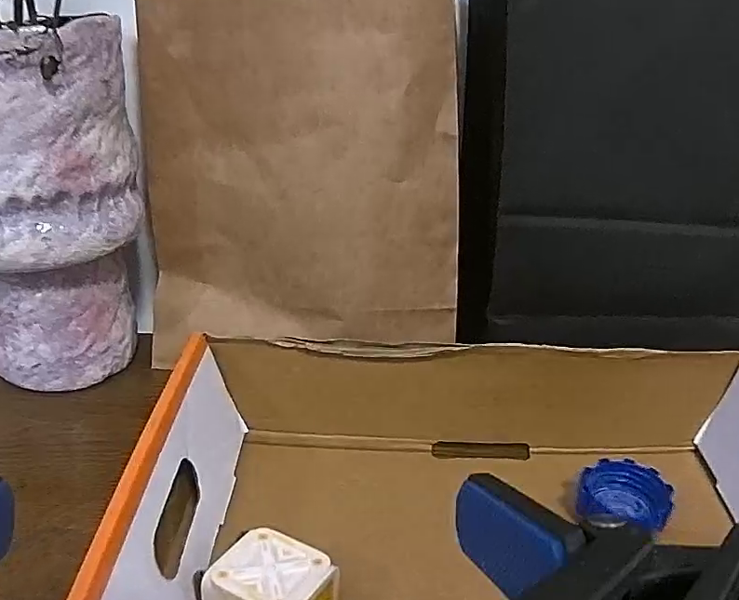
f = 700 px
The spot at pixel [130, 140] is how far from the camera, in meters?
About 0.413 m.
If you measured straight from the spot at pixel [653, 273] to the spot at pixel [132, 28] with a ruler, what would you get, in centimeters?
About 38.4 cm.
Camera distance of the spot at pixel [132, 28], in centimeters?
About 43.7 cm.
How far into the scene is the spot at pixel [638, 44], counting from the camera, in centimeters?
About 36.7 cm.
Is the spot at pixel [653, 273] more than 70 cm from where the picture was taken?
No.
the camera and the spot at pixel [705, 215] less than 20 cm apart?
No.
